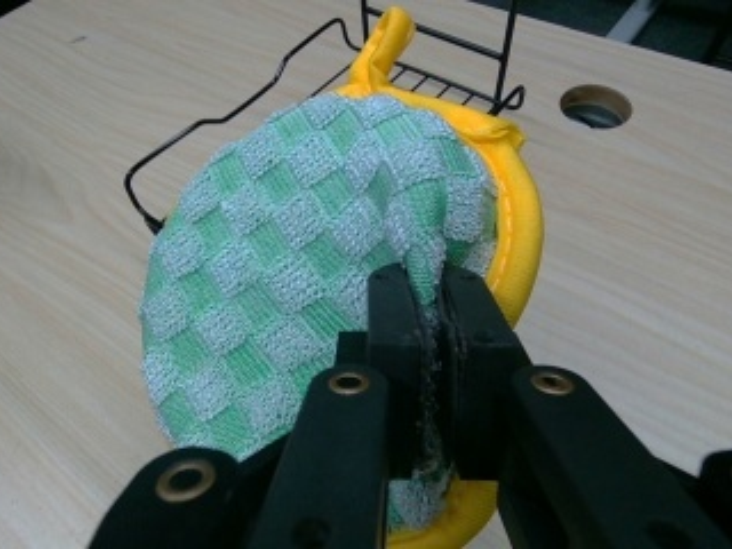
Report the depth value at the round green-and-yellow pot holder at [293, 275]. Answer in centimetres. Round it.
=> about 12 centimetres
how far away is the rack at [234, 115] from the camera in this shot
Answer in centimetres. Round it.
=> about 38 centimetres
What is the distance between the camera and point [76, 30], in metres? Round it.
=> about 0.47 metres
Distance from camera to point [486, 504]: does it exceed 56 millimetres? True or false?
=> true
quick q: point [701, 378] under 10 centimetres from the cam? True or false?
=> false
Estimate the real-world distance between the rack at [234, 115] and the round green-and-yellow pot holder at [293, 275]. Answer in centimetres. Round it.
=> about 30 centimetres
